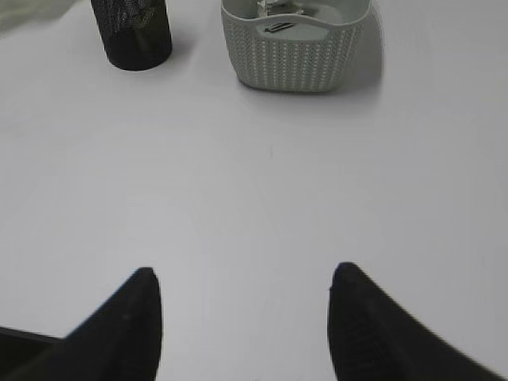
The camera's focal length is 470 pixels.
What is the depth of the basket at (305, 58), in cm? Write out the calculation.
True span: about 12.6 cm
Edges: (227, 42), (357, 42)
Span in the image = 357 - 227 = 130 px
Distance = focal length * true span / span in the image = 470 * 12.6 / 130 = 45.6 cm
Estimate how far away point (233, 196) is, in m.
0.417
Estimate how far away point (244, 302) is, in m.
0.355
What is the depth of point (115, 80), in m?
0.519
